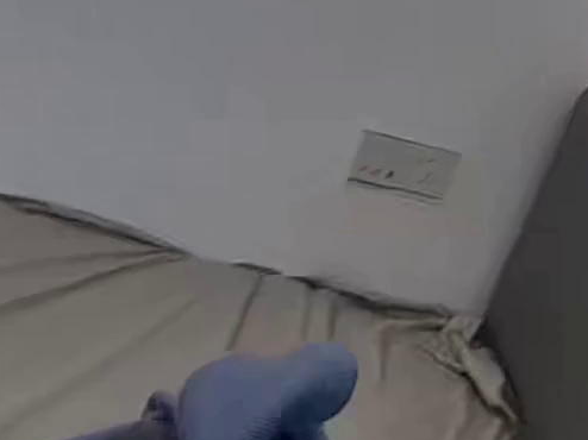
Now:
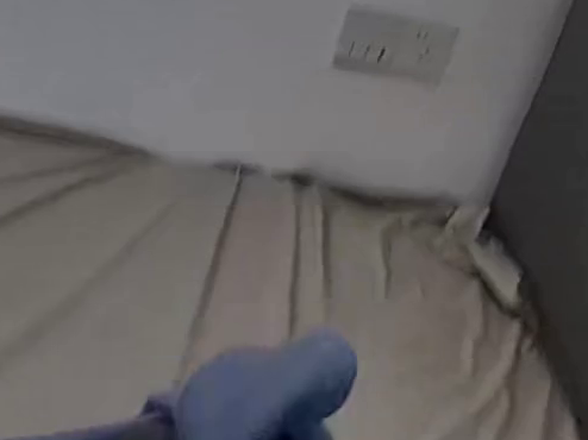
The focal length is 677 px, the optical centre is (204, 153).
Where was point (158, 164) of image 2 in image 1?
[189, 259]
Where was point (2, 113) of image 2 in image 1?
[53, 203]
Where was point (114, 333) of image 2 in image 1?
[139, 395]
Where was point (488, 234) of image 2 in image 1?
[478, 342]
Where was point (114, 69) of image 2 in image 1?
[156, 173]
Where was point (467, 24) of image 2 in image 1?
[467, 152]
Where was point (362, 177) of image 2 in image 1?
[368, 286]
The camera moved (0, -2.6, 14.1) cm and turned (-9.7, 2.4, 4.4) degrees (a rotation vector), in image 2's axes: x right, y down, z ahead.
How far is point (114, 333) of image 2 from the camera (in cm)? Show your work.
Match in image 1: (139, 395)
Lens distortion: too large to triangulate
Estimated depth: about 73.6 cm
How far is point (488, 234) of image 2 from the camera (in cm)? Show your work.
Match in image 1: (478, 342)
Lens distortion: too large to triangulate
Estimated depth: about 101.5 cm
